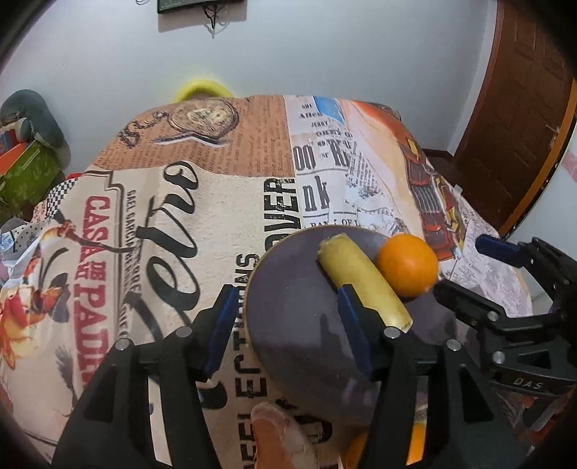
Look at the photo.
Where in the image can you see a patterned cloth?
(162, 235)
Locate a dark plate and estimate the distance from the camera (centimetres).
(289, 361), 13.4 cm
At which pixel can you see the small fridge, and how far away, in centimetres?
Not in frame.
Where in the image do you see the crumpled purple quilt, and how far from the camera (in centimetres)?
Crumpled purple quilt not found.
